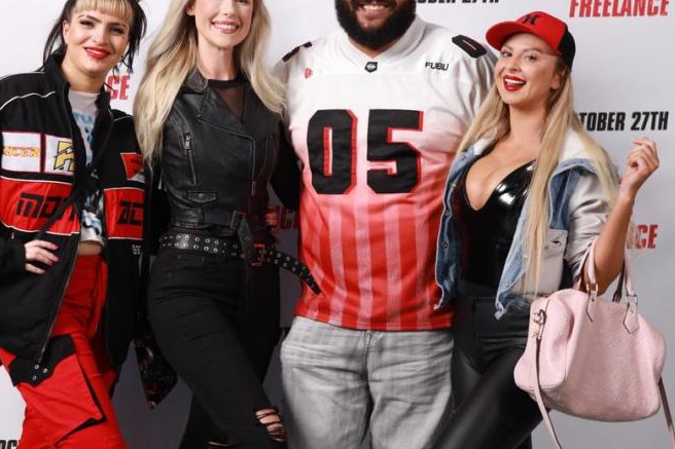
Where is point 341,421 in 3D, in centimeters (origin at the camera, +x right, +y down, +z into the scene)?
(1, 59, 282)

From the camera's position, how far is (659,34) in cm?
342

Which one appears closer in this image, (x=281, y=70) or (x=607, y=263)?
(x=607, y=263)

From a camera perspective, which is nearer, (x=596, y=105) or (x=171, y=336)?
(x=171, y=336)

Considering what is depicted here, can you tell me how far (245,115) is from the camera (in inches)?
109

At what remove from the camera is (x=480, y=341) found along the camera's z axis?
257cm

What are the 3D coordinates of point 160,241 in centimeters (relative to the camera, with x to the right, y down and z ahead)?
(-52, 5, 277)

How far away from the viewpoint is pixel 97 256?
2.64 meters

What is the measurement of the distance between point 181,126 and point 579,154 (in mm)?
1108

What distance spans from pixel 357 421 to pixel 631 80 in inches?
62.6

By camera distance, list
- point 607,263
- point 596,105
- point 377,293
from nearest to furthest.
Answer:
point 607,263, point 377,293, point 596,105

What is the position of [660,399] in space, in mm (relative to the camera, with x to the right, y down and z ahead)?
(853, 463, 2536)

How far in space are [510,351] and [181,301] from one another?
91 centimetres

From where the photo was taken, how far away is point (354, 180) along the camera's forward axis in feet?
9.14

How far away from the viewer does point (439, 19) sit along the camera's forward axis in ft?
10.8

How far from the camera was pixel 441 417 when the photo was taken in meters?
2.81

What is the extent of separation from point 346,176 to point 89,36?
832 mm

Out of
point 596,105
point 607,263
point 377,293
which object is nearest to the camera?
point 607,263

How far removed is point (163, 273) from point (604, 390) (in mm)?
1227

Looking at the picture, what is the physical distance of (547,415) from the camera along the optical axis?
90.2 inches

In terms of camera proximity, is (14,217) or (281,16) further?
(281,16)

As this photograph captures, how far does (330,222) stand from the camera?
9.20 ft

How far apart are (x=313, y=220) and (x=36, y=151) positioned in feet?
2.73
